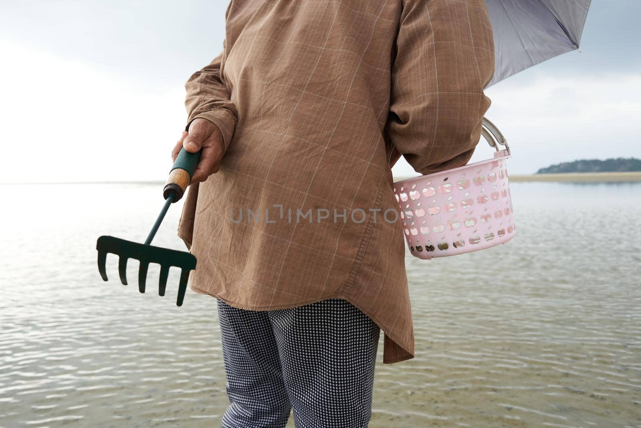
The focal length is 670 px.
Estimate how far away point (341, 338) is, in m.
1.280
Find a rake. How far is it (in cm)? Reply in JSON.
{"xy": [148, 250], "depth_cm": 114.6}
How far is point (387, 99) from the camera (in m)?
1.305
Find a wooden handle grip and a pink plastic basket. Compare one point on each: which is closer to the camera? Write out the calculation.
Wooden handle grip: at (181, 174), depth ~ 122.7 cm
Pink plastic basket: at (460, 205), depth ~ 139.4 cm
Depths: 122.7 < 139.4
Closer to the camera: wooden handle grip
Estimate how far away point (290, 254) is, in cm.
125.9
